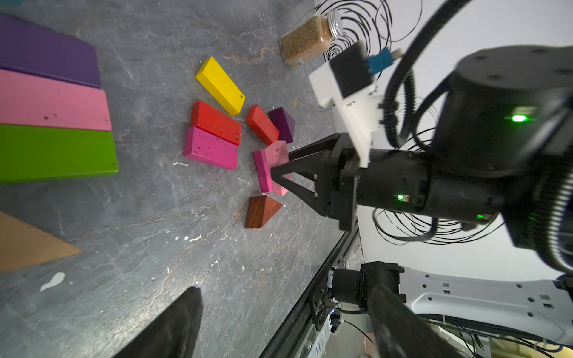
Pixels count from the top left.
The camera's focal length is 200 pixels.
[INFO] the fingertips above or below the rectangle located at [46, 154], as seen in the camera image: below
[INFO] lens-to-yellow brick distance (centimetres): 23.4
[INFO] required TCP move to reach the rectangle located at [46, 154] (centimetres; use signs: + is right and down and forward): [-14.4, -4.7, +5.3]
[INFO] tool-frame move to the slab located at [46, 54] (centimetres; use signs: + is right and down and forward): [-15.0, -9.8, +8.4]
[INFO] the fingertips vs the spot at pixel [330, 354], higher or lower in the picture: higher
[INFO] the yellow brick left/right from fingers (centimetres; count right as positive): -8.4
